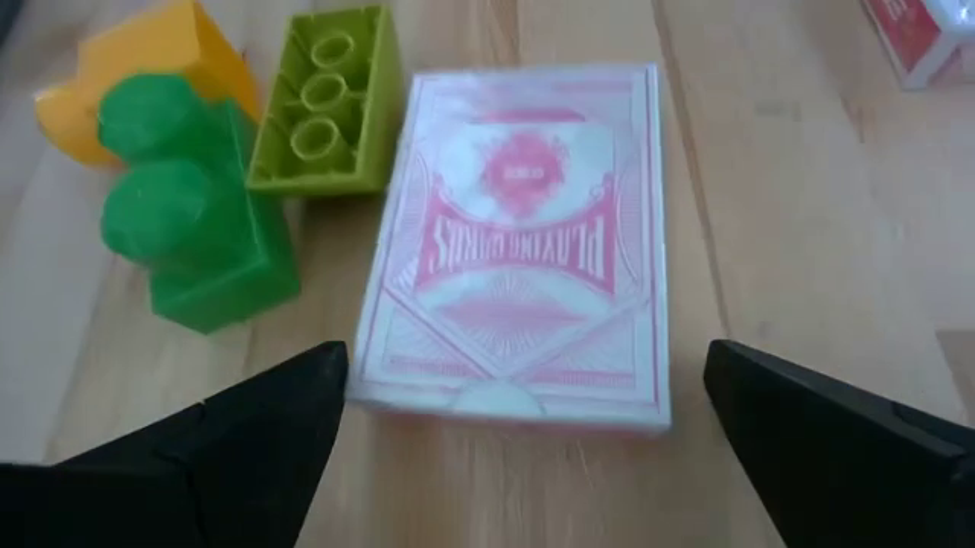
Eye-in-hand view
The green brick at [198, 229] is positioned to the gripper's left.
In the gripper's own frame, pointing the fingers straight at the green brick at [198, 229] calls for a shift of 76 millimetres left and 28 millimetres up.
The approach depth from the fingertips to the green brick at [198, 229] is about 11 millimetres.
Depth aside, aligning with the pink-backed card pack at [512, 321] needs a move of 5 millimetres left and 11 millimetres up.
